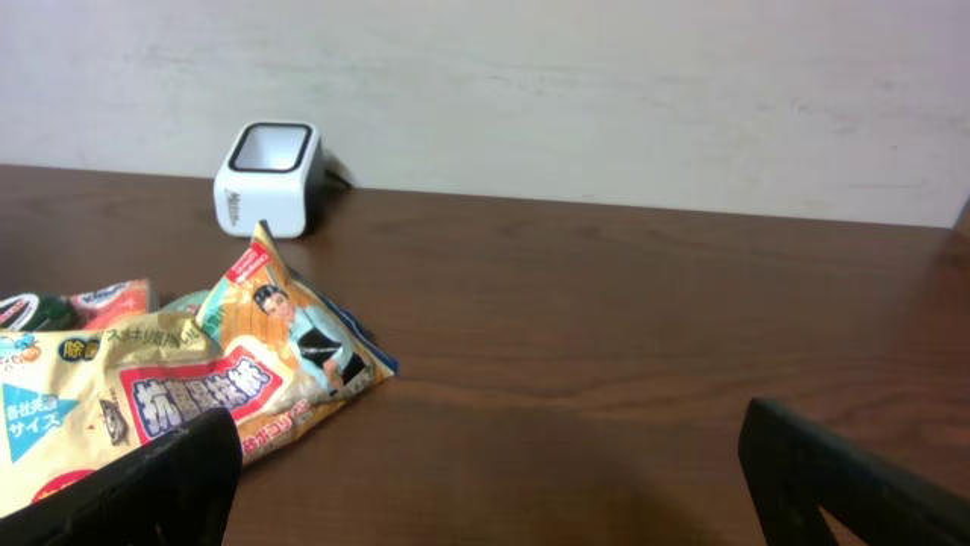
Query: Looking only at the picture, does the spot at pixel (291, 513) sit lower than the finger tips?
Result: yes
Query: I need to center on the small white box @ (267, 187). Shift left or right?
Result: left
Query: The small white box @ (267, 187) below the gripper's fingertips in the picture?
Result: no
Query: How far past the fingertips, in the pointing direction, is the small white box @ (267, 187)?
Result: about 38.0 cm
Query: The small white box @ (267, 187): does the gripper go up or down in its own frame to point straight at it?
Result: down
